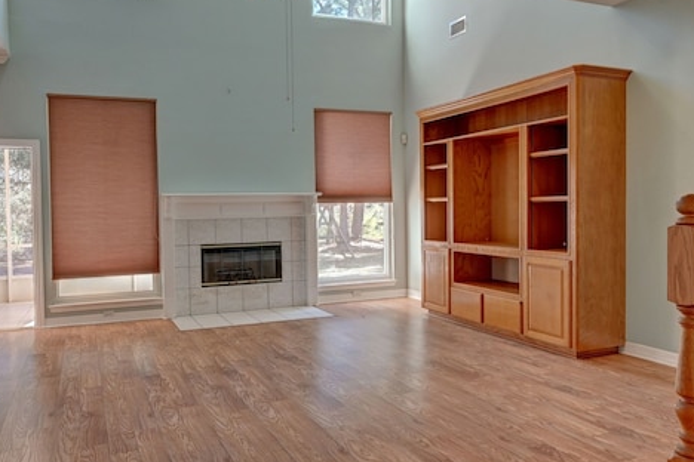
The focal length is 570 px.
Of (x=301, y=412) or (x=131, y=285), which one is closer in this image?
(x=301, y=412)

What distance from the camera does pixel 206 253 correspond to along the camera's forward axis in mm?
6728

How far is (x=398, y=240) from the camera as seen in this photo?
7.81 metres

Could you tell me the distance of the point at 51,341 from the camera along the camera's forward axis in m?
5.50

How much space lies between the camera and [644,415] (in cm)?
339

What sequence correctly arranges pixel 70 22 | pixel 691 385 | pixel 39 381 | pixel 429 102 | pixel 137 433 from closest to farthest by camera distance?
pixel 691 385 → pixel 137 433 → pixel 39 381 → pixel 70 22 → pixel 429 102

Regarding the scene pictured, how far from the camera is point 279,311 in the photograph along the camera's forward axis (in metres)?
6.86

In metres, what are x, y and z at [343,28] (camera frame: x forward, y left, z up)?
(7.36, 0.05, 2.64)

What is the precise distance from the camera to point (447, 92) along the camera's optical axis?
684 cm

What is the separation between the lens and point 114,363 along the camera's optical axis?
183 inches

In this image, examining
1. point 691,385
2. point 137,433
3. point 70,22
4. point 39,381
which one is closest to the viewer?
point 691,385

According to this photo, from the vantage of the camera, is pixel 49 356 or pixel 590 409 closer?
pixel 590 409

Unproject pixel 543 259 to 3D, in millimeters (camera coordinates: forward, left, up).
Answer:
(4873, -1672, -245)

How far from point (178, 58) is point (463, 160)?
11.4 ft

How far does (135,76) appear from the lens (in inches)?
250

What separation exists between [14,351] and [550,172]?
5.12 m

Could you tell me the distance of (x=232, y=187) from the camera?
6851mm

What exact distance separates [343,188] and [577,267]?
11.8 ft

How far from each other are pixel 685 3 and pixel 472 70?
2.46m

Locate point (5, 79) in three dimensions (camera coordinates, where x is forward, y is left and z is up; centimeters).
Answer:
(583, 357, 159)

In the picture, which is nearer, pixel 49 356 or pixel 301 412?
pixel 301 412

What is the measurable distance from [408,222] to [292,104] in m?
2.22

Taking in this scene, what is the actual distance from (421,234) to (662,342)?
289 cm
